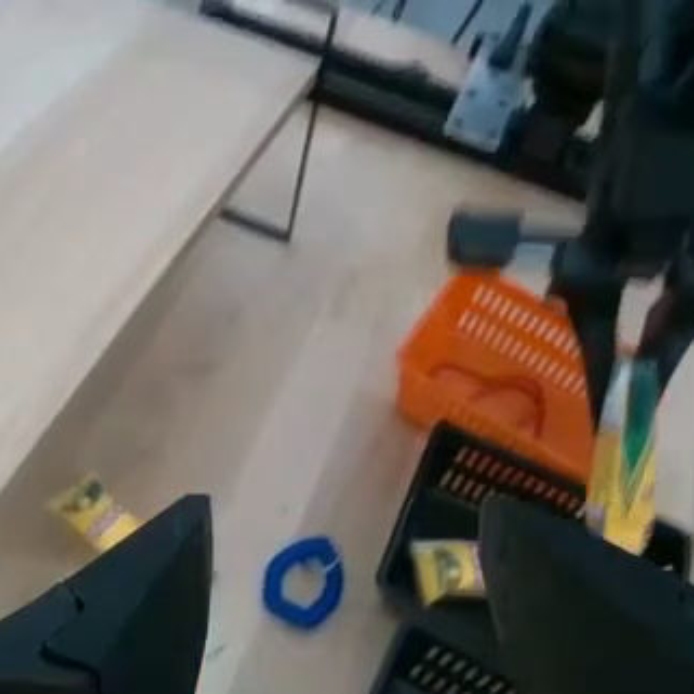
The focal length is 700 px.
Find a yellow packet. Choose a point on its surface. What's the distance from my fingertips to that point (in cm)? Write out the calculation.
Where the fingertips would meet: at (345, 518), depth ≈ 11.0 cm
Yellow packet: at (444, 558), depth ≈ 39.1 cm
Forward = object depth - fingertip depth = 39.1 - 11.0 = 28.1 cm
Right of the fingertips ≈ 8.2 cm
Down from the fingertips ≈ 7.2 cm
Distance = √(forward² + right² + down²) = √(28.1² + 8.2² + 7.2²) = 30.1 cm
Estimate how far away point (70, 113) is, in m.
0.365
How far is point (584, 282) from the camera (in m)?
0.310
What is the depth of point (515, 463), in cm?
40.7
